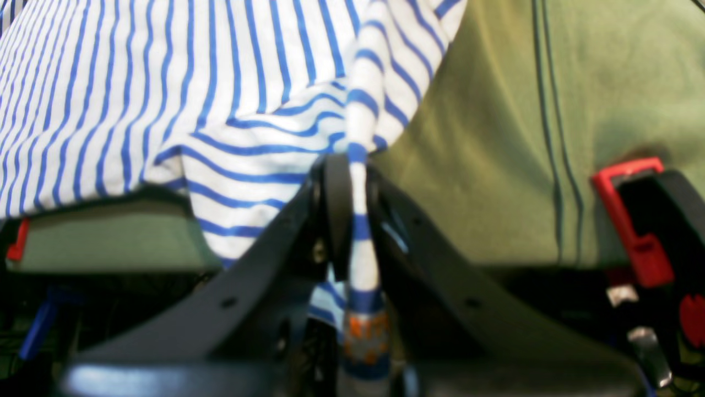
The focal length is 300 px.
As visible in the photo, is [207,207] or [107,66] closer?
[207,207]

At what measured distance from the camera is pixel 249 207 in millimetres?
163

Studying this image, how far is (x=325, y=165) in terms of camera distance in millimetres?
102

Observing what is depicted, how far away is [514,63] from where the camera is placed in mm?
174

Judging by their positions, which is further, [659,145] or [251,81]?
[251,81]

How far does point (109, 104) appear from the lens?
0.222m

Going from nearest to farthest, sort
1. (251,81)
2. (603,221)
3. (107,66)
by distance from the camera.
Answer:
(603,221) < (251,81) < (107,66)

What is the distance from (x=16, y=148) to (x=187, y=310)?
299mm

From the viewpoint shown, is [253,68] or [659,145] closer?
[659,145]

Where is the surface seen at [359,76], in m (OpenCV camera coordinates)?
(0.003, -0.051, 0.126)

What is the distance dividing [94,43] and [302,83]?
0.197 meters

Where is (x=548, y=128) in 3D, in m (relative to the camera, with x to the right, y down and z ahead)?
(0.105, -0.038, 0.161)

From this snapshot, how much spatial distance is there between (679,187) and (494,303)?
0.406 feet

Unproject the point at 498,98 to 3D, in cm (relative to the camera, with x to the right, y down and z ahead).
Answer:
(8.2, -5.7, 17.0)

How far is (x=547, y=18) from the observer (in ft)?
0.581

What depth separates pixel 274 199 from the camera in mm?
162

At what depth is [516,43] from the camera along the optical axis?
0.176 metres

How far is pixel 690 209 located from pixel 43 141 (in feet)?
1.251

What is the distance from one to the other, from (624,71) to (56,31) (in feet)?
1.374

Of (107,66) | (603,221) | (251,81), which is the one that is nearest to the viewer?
(603,221)

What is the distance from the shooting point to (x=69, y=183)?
0.677ft

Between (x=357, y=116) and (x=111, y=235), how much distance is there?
0.194m

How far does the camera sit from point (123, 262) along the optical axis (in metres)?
0.197
